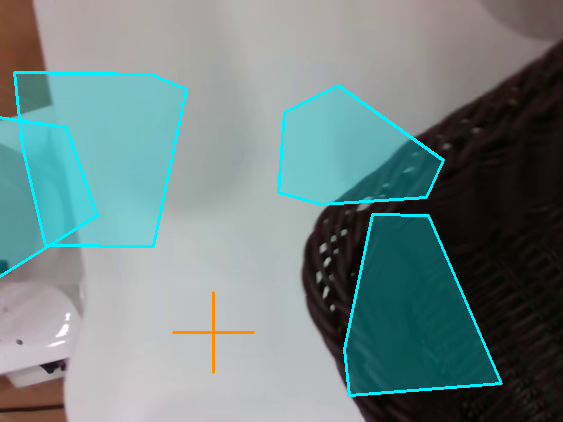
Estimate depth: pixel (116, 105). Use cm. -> 31.2
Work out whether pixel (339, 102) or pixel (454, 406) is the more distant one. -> pixel (339, 102)
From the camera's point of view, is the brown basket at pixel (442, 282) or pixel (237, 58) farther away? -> pixel (237, 58)
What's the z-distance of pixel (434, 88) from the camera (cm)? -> 28.8
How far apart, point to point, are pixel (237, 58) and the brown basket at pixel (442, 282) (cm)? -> 16.4
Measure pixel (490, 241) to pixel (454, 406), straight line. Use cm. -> 7.9
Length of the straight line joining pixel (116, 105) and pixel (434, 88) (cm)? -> 17.7
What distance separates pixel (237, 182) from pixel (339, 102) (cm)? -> 7.1
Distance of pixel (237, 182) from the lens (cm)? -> 29.6
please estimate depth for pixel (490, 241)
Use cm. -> 26.1
